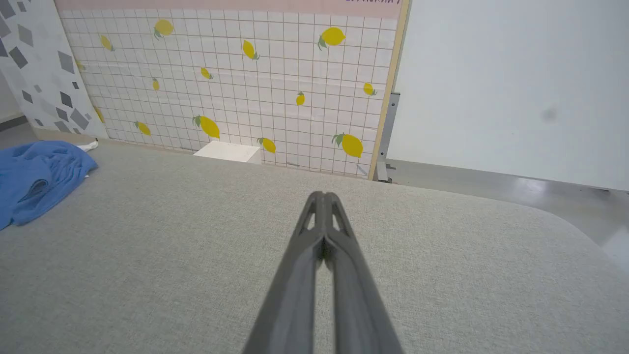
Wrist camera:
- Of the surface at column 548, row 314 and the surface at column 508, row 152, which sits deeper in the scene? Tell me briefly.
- The surface at column 508, row 152, by depth.
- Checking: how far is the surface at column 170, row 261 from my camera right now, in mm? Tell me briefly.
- Somewhere near 263 millimetres.
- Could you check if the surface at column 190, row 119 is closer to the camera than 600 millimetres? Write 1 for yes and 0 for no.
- 0
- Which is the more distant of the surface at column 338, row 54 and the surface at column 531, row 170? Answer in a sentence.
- The surface at column 531, row 170 sits farther back.
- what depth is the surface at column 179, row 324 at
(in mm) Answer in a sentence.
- The surface at column 179, row 324 sits about 210 millimetres away.
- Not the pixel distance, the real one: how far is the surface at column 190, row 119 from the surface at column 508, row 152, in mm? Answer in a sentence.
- My estimate is 1349 millimetres.
